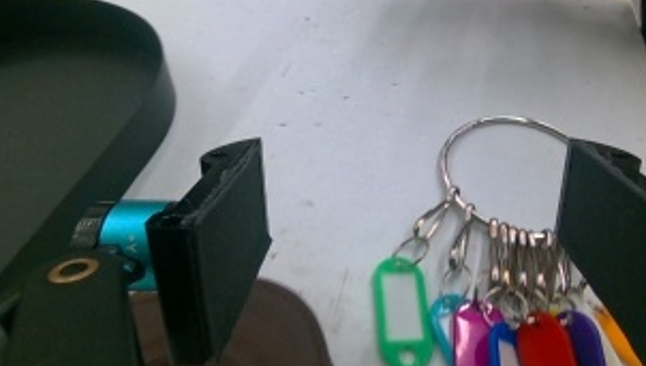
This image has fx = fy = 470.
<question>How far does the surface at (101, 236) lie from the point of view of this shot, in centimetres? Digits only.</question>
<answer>8.5</answer>
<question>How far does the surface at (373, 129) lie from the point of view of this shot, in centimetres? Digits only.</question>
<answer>26.0</answer>
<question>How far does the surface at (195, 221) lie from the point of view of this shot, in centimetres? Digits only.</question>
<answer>7.5</answer>
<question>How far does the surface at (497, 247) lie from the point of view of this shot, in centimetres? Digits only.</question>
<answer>20.8</answer>
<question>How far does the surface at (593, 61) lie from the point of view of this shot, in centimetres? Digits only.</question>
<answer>30.1</answer>
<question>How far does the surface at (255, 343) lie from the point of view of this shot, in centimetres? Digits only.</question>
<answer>16.2</answer>
